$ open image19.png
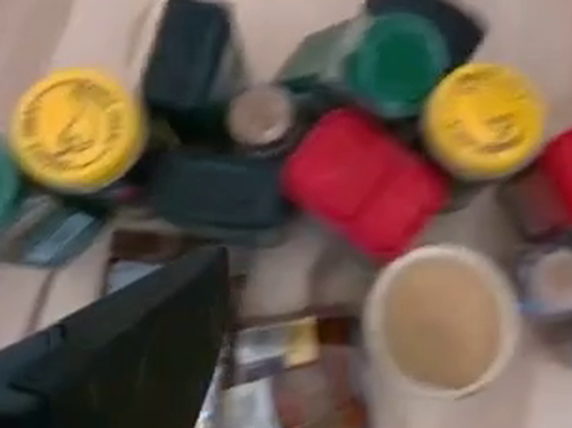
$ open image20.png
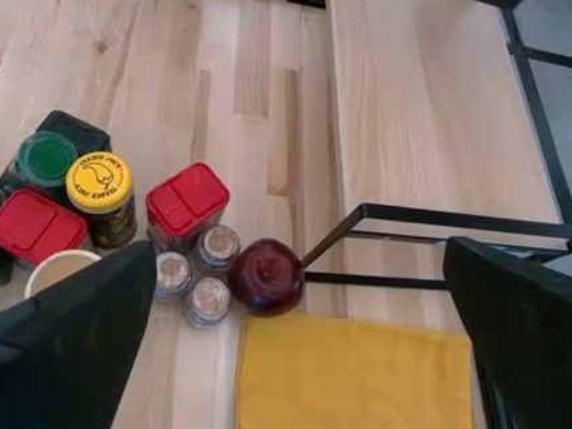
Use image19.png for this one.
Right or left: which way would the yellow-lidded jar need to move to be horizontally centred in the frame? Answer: right
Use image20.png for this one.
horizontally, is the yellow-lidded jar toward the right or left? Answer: left
